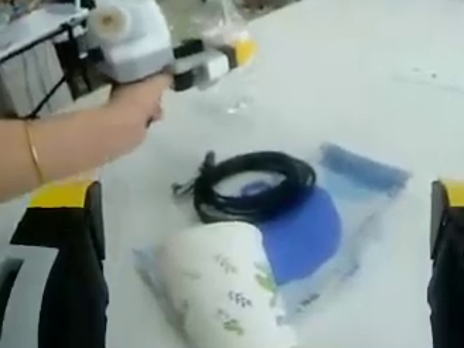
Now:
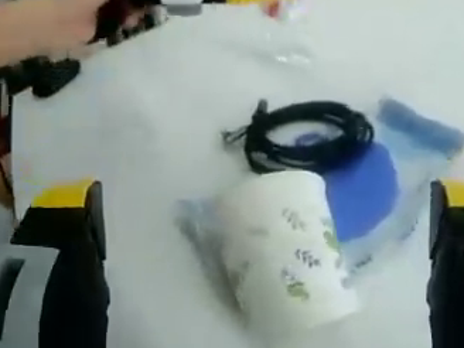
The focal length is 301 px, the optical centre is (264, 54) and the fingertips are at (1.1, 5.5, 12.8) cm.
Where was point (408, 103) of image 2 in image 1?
[348, 147]
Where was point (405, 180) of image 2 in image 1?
[348, 221]
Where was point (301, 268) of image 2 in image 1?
[235, 308]
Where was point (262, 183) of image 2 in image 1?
[195, 233]
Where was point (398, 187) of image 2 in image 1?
[341, 228]
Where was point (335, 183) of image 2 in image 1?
[274, 230]
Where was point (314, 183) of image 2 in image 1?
[248, 232]
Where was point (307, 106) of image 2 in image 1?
[250, 157]
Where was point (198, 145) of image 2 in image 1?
[151, 198]
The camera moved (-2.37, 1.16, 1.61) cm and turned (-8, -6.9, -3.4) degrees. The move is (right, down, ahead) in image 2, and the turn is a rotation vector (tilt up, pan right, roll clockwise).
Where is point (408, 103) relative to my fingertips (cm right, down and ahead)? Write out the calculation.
Same point in image 1: (348, 147)
Lens distortion: too large to triangulate
Estimated depth ≈ 28.8 cm
Right of the camera ≈ 15.1 cm
Down from the camera ≈ 5.2 cm
Offset = (right, down, depth) − fingertips = (15.1, 5.2, 28.8) − (1.1, 5.5, 12.8) = (14.0, -0.3, 16.0) cm
Between the fingers? no
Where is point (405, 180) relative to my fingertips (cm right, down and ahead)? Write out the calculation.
Same point in image 1: (348, 221)
Lens distortion: too large to triangulate
Estimated depth ≈ 19.9 cm
Right of the camera ≈ 10.8 cm
Down from the camera ≈ 9.7 cm
Offset = (right, down, depth) − fingertips = (10.8, 9.7, 19.9) − (1.1, 5.5, 12.8) = (9.7, 4.2, 7.1) cm
Between the fingers? no
